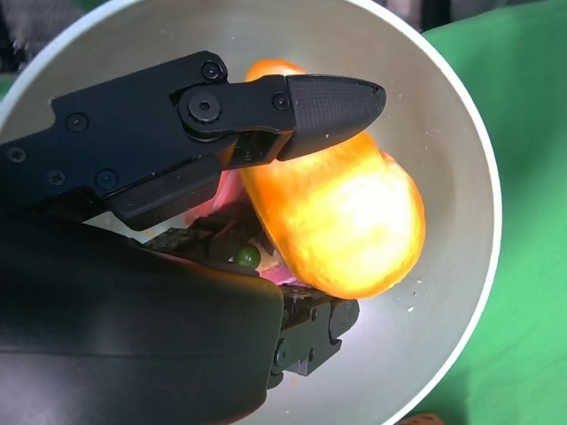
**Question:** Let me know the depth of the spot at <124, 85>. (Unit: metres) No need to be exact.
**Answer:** About 0.07 m

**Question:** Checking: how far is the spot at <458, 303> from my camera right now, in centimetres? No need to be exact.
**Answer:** About 17 cm

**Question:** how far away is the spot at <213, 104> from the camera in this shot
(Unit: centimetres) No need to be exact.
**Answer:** About 7 cm

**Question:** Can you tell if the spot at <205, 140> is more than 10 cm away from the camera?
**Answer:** No

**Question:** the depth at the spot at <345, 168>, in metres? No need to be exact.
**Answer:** About 0.12 m

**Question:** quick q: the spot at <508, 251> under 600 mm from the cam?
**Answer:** Yes

